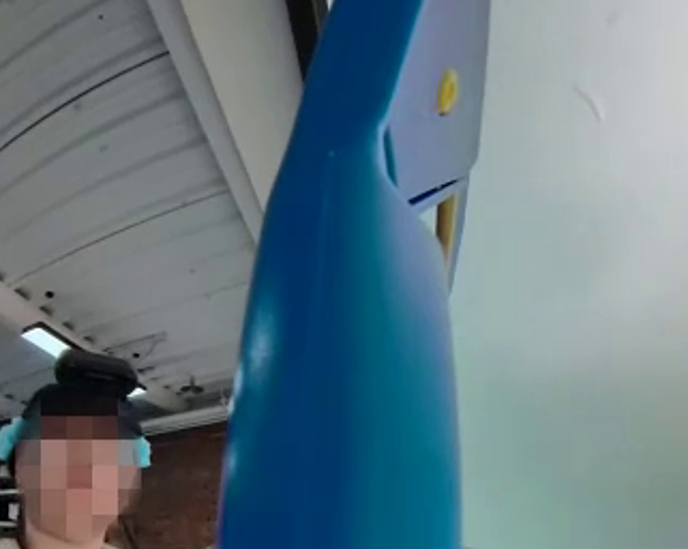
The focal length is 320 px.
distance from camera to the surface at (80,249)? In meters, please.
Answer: Maybe 1.669 meters.
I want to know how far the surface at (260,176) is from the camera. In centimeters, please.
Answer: Roughly 137.7 centimeters from the viewpoint.
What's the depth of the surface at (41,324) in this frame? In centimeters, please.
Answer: It's about 155.5 centimeters away.
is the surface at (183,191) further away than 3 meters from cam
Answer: nope
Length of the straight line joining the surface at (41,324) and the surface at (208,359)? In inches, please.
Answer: Approximately 60.9 inches.
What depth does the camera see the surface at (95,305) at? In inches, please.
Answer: The depth is 79.5 inches.
